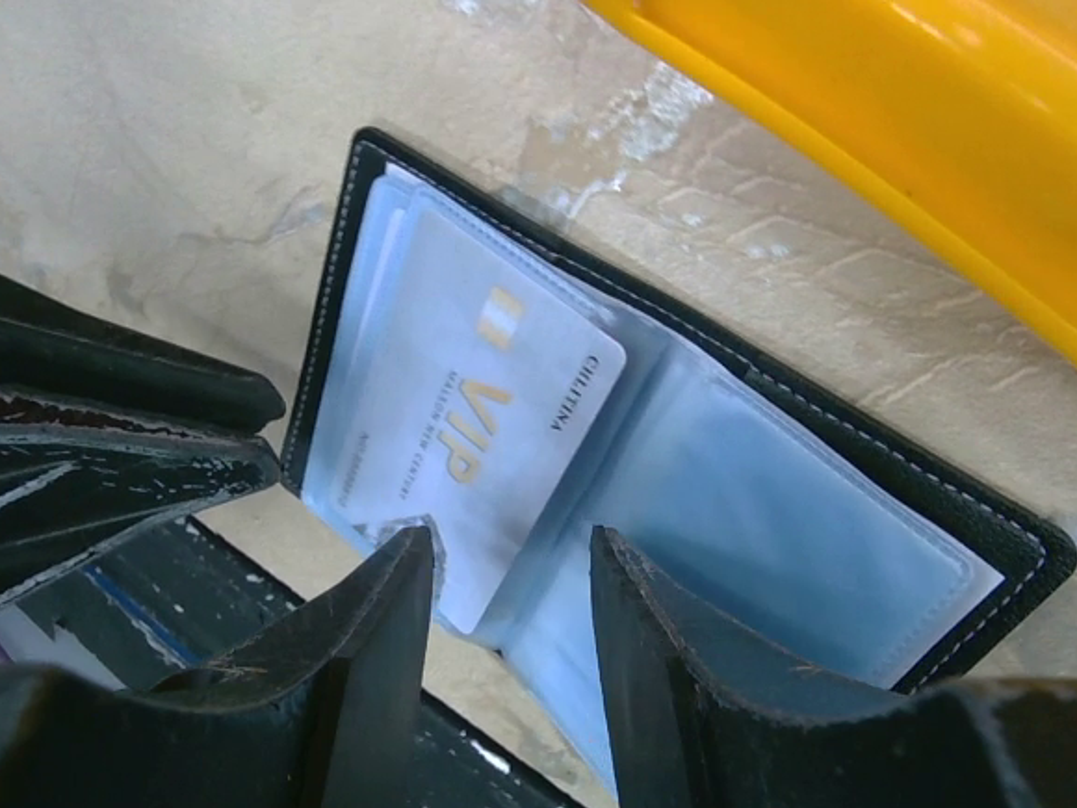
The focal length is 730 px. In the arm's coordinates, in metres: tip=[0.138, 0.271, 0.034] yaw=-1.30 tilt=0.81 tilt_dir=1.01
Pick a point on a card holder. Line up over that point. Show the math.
Card holder: pixel (873, 558)
Going straight down, the gripper lands at: (538, 526)
Error right in the picture ≈ 0.065 m
Error up in the picture ≈ 0.008 m, after correcting for the viewing angle (in raw pixels, the point is below the landing spot)
Picture right, in the arm's axes = (cos(yaw), sin(yaw)) = (cos(-1.30), sin(-1.30)) = (0.267, -0.964)
Picture up, in the arm's axes = (-sin(yaw), cos(yaw)) = (0.964, 0.267)
Move = error right × picture right + error up × picture up = 0.065 × (0.267, -0.964) + 0.008 × (0.964, 0.267) = (0.025, -0.061) m
Target = tip + move = (0.138, 0.271) + (0.025, -0.061) = (0.163, 0.210) m
Length of the move = √(0.025² + (-0.061)²) = 0.066 m
Lined up before the move (within 0.02 m)? 0.066 ≥ 0.02, so no
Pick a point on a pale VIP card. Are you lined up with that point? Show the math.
Pale VIP card: pixel (489, 381)
Going straight down, the gripper lands at: (538, 526)
Error right in the picture ≈ -0.011 m
Error up in the picture ≈ 0.030 m
Picture right, in the arm's axes = (cos(yaw), sin(yaw)) = (cos(-1.30), sin(-1.30)) = (0.267, -0.964)
Picture up, in the arm's axes = (-sin(yaw), cos(yaw)) = (0.964, 0.267)
Move = error right × picture right + error up × picture up = -0.011 × (0.267, -0.964) + 0.030 × (0.964, 0.267) = (0.026, 0.019) m
Target = tip + move = (0.138, 0.271) + (0.026, 0.019) = (0.164, 0.290) m
Length of the move = √(0.026² + 0.019²) = 0.032 m
Lined up (within 0.02 m)? 0.032 ≥ 0.02, so no
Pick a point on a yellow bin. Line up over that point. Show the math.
Yellow bin: pixel (947, 106)
Going straight down, the gripper lands at: (538, 526)
Error right in the picture ≈ 0.069 m
Error up in the picture ≈ 0.074 m
Picture right, in the arm's axes = (cos(yaw), sin(yaw)) = (cos(-1.30), sin(-1.30)) = (0.267, -0.964)
Picture up, in the arm's axes = (-sin(yaw), cos(yaw)) = (0.964, 0.267)
Move = error right × picture right + error up × picture up = 0.069 × (0.267, -0.964) + 0.074 × (0.964, 0.267) = (0.090, -0.047) m
Target = tip + move = (0.138, 0.271) + (0.090, -0.047) = (0.228, 0.224) m
Length of the move = √(0.090² + (-0.047)²) = 0.102 m
Lined up before the move (within 0.02 m)? 0.102 ≥ 0.02, so no
